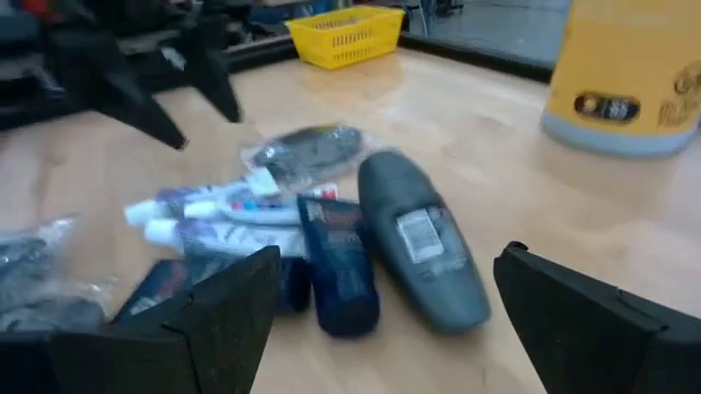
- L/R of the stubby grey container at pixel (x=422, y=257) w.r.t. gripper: Right
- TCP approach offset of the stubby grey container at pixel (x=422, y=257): 5.1 cm
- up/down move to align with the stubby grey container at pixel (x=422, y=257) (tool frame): 2.9 cm down
